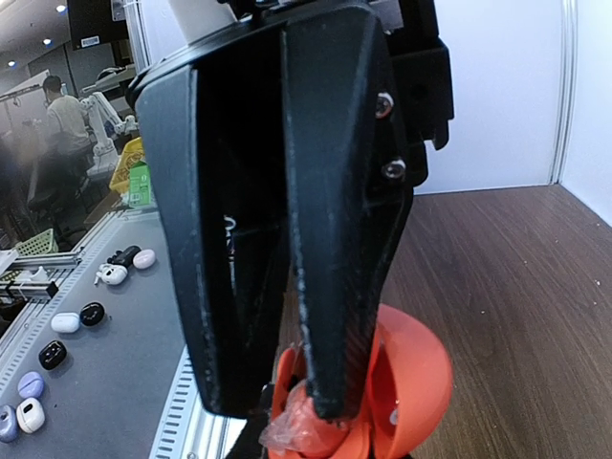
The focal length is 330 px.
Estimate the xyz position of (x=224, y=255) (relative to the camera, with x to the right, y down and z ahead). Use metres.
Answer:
(-0.017, 0.006, 0.062)

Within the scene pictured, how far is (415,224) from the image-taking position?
0.608 m

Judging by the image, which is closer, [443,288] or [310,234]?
[310,234]

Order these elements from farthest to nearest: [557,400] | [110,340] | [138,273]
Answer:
1. [138,273]
2. [110,340]
3. [557,400]

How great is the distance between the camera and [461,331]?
378mm

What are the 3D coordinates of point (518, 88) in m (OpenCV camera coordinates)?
(0.497, -0.332, 0.616)

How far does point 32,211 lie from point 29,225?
0.142 meters

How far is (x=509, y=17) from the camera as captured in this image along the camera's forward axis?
1.733 feet

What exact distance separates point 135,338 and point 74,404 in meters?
0.144

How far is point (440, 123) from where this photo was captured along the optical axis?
106mm

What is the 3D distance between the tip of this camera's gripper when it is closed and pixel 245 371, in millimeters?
45

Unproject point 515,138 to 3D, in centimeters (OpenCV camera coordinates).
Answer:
(51.4, -22.4, 68.1)

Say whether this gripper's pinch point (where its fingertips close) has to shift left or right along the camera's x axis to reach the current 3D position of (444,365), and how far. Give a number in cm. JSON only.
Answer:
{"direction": "right", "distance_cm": 2.5}

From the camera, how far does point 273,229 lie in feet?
0.331

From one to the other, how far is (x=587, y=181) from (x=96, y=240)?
1254mm

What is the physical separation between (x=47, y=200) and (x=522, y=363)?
352.9cm

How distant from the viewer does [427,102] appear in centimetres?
10.0

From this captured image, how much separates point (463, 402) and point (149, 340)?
42.8 centimetres

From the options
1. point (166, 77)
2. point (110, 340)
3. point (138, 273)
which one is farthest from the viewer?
point (138, 273)

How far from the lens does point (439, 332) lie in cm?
38.4

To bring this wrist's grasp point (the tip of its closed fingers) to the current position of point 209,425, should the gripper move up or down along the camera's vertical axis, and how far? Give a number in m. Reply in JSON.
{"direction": "down", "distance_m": 0.168}

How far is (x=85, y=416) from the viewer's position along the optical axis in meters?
0.305

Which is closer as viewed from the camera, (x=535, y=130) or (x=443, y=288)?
(x=443, y=288)

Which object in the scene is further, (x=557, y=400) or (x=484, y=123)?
(x=484, y=123)

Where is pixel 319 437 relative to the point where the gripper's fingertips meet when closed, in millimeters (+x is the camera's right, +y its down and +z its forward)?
(0, -14, -38)

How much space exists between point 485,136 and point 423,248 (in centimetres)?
36.8

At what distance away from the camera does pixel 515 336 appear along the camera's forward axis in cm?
35.1
